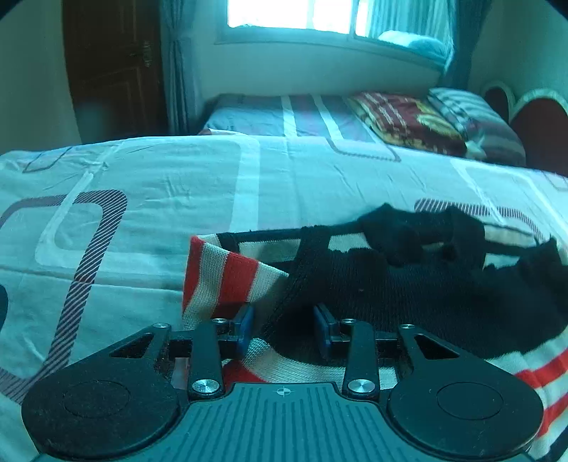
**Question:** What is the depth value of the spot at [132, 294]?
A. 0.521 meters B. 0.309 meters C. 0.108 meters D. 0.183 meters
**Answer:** D

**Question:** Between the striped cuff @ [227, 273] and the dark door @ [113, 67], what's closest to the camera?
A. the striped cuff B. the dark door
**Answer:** A

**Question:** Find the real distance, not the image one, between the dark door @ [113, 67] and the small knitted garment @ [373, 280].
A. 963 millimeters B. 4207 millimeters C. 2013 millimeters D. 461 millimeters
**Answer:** C

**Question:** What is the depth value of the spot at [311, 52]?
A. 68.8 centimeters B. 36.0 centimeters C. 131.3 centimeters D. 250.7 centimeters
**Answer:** C

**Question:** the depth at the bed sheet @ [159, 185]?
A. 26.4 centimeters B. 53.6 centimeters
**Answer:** A

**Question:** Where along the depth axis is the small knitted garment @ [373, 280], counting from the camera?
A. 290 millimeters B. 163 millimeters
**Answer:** B

